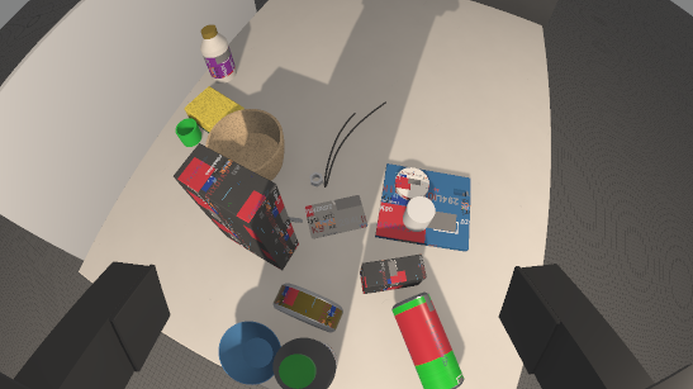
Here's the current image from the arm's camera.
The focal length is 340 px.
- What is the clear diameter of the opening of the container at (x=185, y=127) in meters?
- roughly 0.035 m
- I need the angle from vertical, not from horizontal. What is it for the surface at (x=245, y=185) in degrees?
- roughly 90°
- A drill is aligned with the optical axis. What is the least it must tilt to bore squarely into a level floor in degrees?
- roughly 26°
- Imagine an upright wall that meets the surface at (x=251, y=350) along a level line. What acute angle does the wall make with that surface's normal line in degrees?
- roughly 1°
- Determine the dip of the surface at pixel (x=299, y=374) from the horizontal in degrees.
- roughly 0°
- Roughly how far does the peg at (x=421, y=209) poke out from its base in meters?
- roughly 0.036 m
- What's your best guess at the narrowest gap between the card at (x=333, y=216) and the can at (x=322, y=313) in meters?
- roughly 0.084 m
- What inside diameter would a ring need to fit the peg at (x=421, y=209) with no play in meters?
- roughly 0.041 m
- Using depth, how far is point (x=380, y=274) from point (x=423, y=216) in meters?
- roughly 0.105 m
